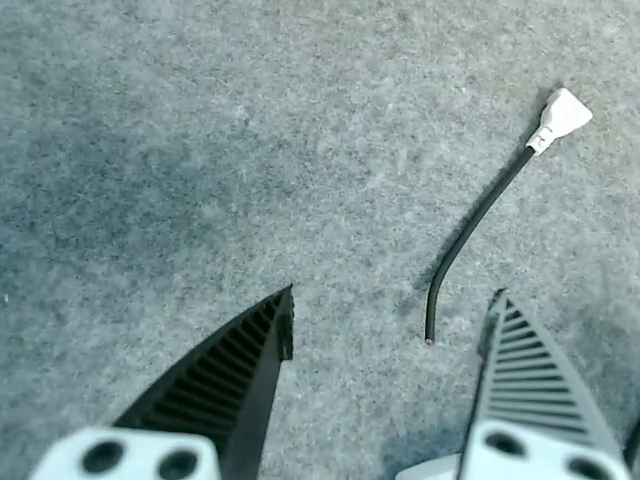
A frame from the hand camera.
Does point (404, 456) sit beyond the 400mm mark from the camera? No.
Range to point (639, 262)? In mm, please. I'd say 209mm.
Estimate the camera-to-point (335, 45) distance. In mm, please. That's 299mm.
